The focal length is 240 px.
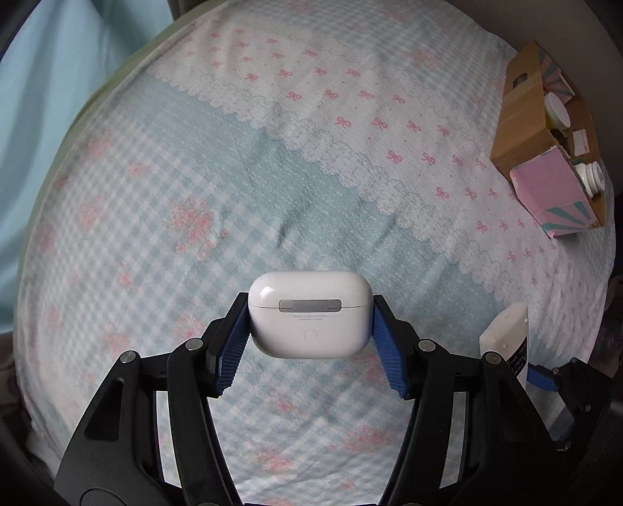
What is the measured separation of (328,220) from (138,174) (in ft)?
0.692

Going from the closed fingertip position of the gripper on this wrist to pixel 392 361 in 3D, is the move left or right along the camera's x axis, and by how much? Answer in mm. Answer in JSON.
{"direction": "right", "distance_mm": 29}

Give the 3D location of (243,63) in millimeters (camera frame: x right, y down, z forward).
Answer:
(-84, -214, 229)

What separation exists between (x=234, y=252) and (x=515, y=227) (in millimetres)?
315

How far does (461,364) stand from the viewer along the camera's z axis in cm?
6.3

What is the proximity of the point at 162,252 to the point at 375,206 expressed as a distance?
204 mm

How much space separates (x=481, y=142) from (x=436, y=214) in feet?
0.431

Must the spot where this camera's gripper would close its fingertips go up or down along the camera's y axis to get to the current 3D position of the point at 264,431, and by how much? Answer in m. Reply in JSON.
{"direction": "down", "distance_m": 0.154}

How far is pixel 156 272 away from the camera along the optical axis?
7.60 inches

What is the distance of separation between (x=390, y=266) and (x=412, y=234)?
0.121ft

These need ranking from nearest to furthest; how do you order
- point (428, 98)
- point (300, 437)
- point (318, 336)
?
1. point (318, 336)
2. point (300, 437)
3. point (428, 98)

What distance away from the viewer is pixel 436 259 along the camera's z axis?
20.7cm

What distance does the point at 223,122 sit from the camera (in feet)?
0.712

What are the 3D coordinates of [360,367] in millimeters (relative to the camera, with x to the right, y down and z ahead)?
(43, 116, 191)

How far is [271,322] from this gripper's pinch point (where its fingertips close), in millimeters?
35

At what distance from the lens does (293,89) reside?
225 mm

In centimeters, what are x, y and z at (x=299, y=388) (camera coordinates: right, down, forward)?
(-1.2, 13.5, 18.5)

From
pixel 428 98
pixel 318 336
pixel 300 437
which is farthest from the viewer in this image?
pixel 428 98

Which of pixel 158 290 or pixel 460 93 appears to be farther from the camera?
pixel 460 93

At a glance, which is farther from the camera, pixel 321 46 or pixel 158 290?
pixel 321 46

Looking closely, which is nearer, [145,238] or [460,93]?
[145,238]

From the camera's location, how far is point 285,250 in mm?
203

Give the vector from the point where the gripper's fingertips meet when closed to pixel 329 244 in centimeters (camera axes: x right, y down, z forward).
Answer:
(1.5, -3.0, 7.5)

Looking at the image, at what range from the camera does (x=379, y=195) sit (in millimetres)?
213

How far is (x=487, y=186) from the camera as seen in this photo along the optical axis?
22.0 centimetres

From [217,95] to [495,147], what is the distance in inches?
13.38

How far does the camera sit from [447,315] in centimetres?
20.0
